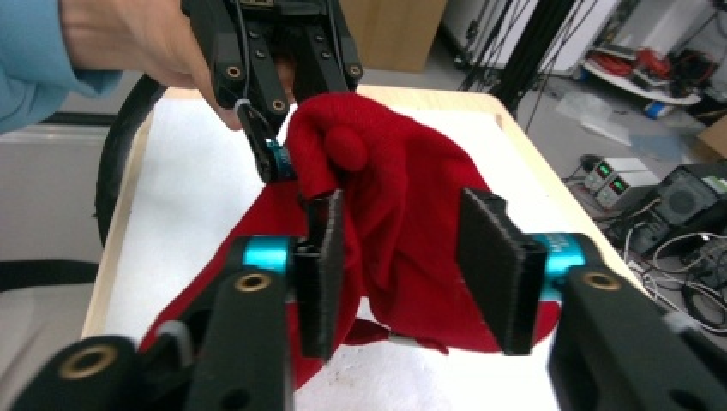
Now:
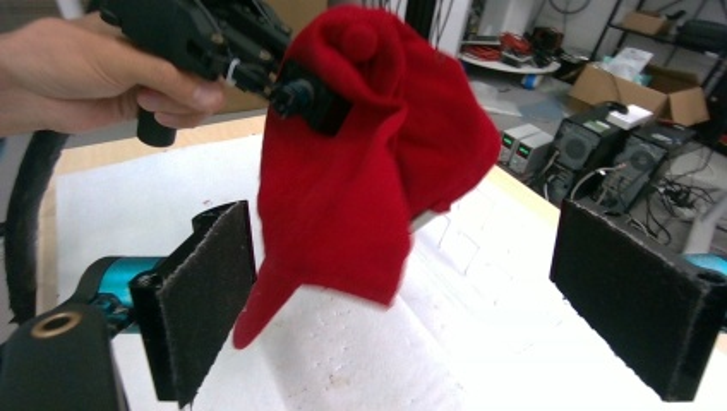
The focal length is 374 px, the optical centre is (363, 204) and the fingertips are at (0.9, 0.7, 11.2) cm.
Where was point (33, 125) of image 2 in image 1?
[138, 68]
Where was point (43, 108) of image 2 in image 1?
[145, 60]
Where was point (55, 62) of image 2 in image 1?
[149, 30]
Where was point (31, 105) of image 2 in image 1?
[138, 54]
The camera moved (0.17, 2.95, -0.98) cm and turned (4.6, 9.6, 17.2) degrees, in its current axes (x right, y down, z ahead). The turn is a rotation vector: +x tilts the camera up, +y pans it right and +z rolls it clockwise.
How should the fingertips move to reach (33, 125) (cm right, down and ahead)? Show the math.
Match in image 1: (138, 68)
Lens distortion: small
Without the rotation = (138, 68) rotated by (-4.6, -9.6, -17.2) degrees = (18, 175)
Parallax in y = 175 - 125 = 50 px
Pixels from centre = 175 - 204 = -29 px
Depth = (focal length * move down - pixels from centre * move ahead) / parallax = (374 * 2.95 - (-29) * (-0.98)) / 50 = (1103.3 - 28.42) / 50 = 1074.88 / 50 = 21.5 cm
Right of the camera ~ -19.2 cm
Down from the camera ~ -4.6 cm
From the fingertips = (right, down, depth) - fingertips = (-19.2, -4.6, 21.5) - (0.9, 0.7, 11.2) = (-20.1, -5.3, 10.3) cm
If I closed now, would that point be between the fingertips? no
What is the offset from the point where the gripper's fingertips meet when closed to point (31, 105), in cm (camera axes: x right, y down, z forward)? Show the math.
Match in image 1: (138, 54)
Lens distortion: small
Without the rotation = (138, 54) rotated by (-4.6, -9.6, -17.2) degrees = (14, 160)
Parallax in y = 160 - 105 = 55 px
Pixels from centre = 160 - 204 = -44 px
Depth = (focal length * move down - pixels from centre * move ahead) / parallax = (374 * 2.95 - (-44) * (-0.98)) / 55 = (1103.3 - 43.12) / 55 = 1060.18 / 55 = 19.3 cm
Right of the camera ~ -17.3 cm
Down from the camera ~ -5.2 cm
From the fingertips = (right, down, depth) - fingertips = (-17.3, -5.2, 19.3) - (0.9, 0.7, 11.2) = (-18.2, -5.9, 8.1) cm
If I closed now, would that point be between the fingertips? no
